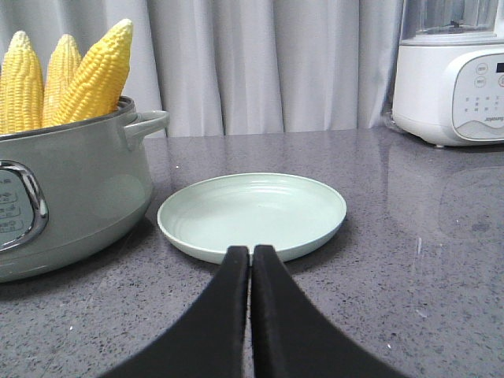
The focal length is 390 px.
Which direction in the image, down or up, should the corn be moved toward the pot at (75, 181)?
Down.
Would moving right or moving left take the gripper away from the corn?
Right.
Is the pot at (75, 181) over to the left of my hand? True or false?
True.
